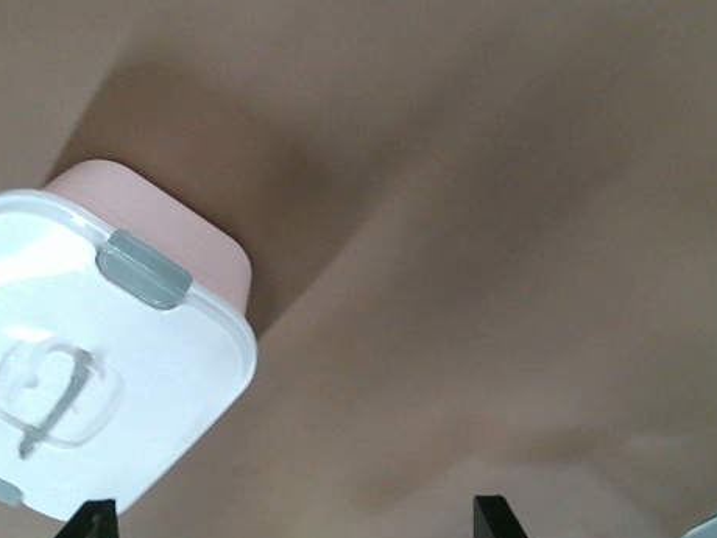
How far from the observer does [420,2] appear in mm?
470

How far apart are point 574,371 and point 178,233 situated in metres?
0.443

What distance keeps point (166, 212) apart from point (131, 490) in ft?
0.872

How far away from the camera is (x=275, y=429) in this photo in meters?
0.724

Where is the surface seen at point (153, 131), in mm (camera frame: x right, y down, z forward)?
(-181, -121, 528)

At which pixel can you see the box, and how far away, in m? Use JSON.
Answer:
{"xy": [67, 365], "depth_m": 0.474}

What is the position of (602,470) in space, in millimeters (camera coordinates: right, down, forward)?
(302, 250, 748)

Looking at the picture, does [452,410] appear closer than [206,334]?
No

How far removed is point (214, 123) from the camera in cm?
52.4

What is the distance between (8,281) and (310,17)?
304mm

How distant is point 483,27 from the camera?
47.9 cm

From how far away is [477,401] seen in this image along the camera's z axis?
689 mm

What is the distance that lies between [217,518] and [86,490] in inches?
11.99

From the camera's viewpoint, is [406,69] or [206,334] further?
[406,69]

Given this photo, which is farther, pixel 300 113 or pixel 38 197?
pixel 300 113

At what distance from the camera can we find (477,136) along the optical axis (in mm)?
525

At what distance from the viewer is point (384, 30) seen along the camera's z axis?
0.481m

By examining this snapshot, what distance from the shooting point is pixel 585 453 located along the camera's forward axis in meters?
0.731
